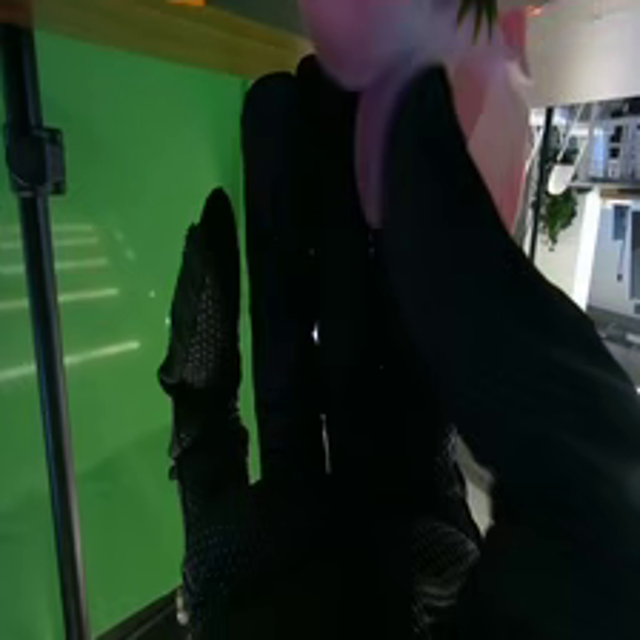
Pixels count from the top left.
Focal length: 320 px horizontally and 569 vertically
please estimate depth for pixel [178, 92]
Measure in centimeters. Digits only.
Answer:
109.0
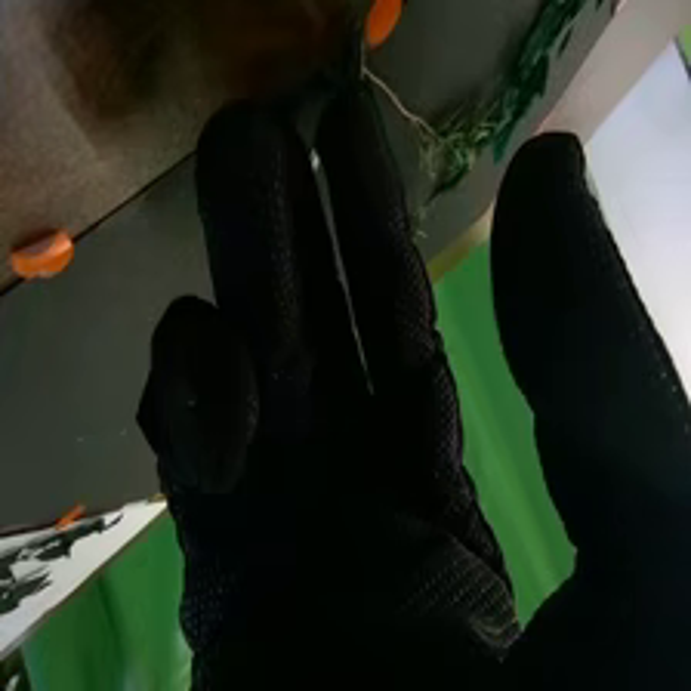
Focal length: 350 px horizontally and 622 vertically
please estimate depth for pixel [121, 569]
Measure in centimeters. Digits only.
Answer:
127.8
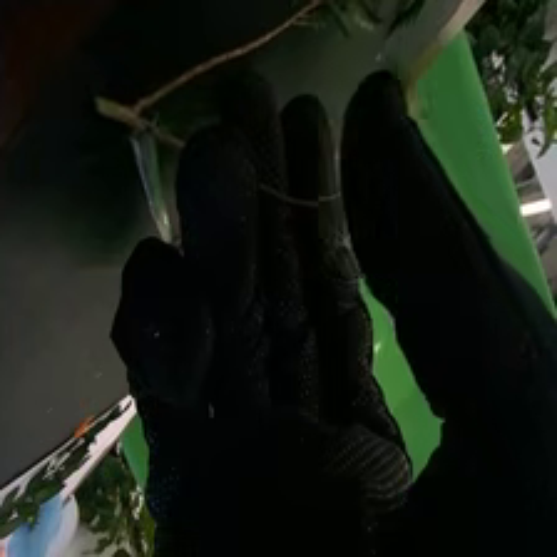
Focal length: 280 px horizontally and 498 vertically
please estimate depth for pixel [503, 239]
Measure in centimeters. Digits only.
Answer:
121.8
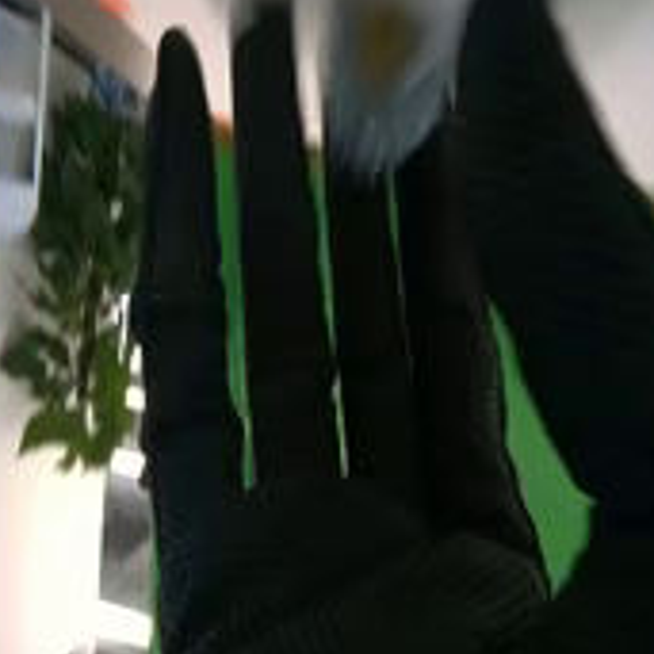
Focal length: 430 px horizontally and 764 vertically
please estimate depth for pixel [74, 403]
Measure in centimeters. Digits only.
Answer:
300.8
